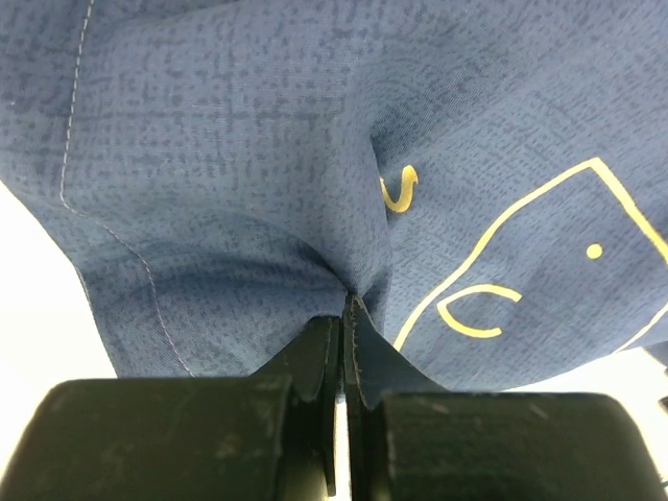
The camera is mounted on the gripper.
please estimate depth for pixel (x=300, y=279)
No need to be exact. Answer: Around 15 centimeters.
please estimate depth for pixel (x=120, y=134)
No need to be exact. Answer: Around 12 centimeters.
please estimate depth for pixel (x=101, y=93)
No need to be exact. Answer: Around 12 centimeters.
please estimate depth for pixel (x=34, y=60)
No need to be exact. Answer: Around 11 centimeters.
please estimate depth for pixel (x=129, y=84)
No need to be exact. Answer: Around 11 centimeters.
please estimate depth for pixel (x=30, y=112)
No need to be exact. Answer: Around 11 centimeters.
